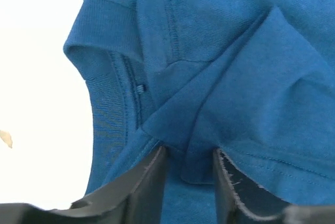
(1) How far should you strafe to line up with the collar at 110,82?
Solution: 4.2 centimeters left
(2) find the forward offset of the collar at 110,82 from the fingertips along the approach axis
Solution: 2.3 centimeters
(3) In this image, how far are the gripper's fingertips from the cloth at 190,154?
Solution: 0.4 centimeters
